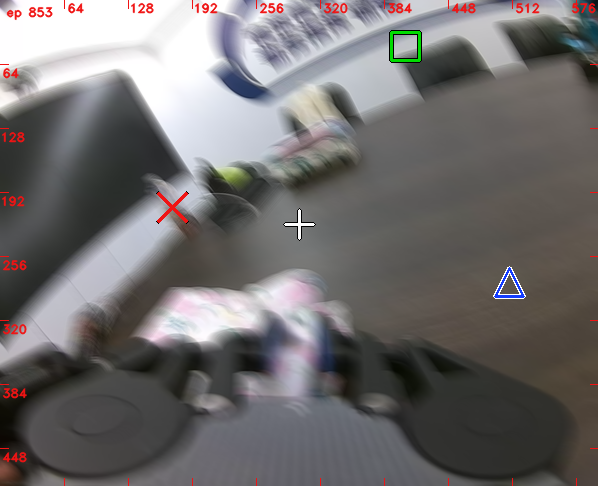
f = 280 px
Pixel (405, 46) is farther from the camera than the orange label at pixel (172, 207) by 1.08m.
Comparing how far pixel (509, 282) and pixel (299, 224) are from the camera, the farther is pixel (299, 224).
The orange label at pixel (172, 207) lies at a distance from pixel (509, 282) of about 0.89m.
